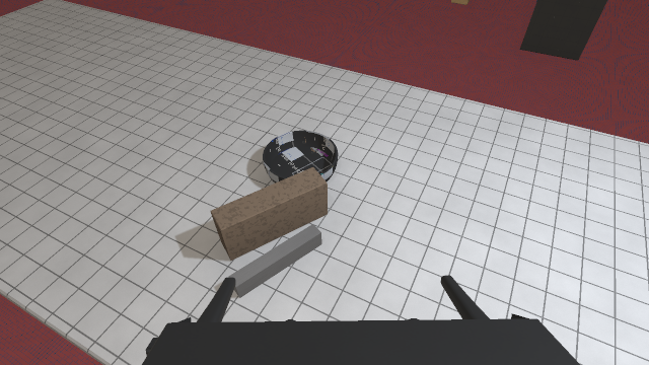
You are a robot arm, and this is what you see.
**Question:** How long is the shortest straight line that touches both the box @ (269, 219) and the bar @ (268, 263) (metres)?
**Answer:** about 0.017 m

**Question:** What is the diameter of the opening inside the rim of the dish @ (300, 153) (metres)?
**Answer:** about 0.083 m

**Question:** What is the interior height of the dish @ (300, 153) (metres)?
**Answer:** about 0.021 m

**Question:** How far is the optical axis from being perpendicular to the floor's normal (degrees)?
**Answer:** about 45 deg

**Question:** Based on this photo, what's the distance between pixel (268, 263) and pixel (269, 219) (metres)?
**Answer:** about 0.042 m

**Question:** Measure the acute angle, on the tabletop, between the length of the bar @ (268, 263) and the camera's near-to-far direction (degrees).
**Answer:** about 53 deg

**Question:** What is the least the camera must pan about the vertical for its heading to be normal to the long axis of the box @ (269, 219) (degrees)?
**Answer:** about 31 deg

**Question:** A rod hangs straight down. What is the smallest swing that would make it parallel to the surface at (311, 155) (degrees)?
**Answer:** about 90 deg

